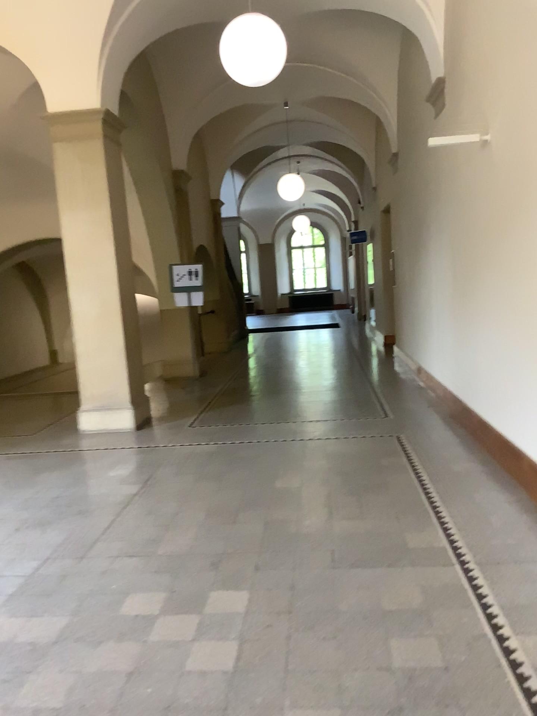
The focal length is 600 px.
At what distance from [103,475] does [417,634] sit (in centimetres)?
297

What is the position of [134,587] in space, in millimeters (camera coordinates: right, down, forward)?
(-664, 1185, 2973)

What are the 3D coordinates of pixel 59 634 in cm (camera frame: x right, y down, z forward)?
(-91, 124, 259)

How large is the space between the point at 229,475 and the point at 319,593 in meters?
1.86

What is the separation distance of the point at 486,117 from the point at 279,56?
5.00 ft

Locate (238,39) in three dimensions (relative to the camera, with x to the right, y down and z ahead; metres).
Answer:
(-0.21, -2.18, 4.18)

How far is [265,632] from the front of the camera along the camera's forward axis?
8.35ft

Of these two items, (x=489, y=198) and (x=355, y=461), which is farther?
(x=355, y=461)

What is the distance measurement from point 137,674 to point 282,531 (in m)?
1.41

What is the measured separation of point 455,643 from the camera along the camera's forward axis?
240 centimetres

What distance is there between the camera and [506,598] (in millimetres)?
2705

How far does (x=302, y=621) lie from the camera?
2615 millimetres

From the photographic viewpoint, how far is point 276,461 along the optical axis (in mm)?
4918

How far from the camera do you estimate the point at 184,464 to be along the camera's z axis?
194 inches

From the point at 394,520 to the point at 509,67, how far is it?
2875 mm

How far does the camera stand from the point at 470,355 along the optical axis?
4.77 metres

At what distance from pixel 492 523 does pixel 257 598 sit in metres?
1.54

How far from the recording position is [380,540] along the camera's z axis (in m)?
3.41

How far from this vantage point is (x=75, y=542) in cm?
353
